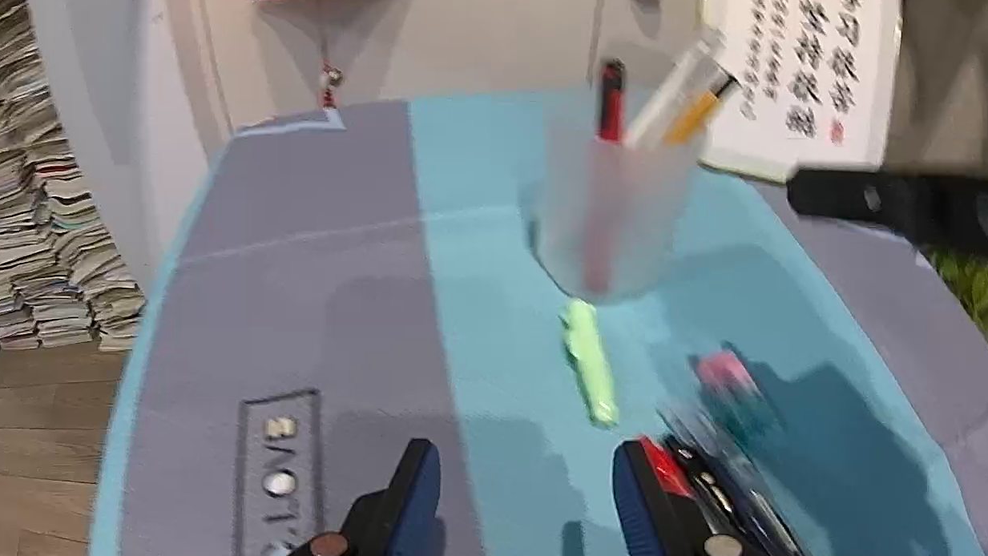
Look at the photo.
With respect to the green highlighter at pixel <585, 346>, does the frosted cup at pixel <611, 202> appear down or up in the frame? up
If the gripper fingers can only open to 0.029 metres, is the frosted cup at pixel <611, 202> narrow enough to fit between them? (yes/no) no
